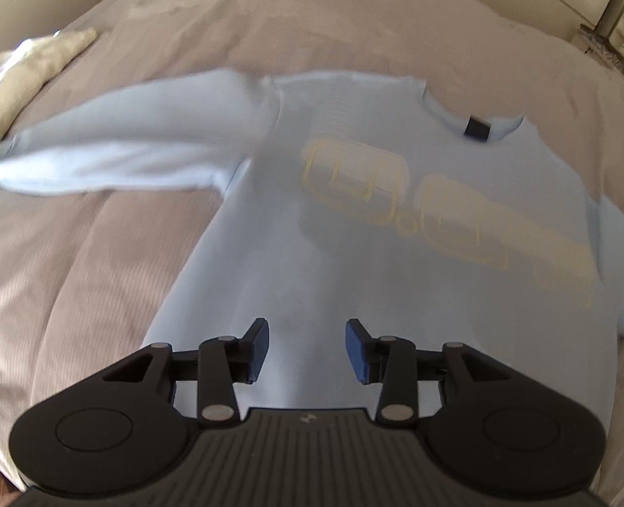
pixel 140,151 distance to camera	10.0 in.
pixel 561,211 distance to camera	12.1 in.
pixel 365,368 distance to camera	4.2 in.
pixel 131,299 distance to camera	8.1 in.
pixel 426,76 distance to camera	14.7 in.
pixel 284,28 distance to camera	14.7 in.
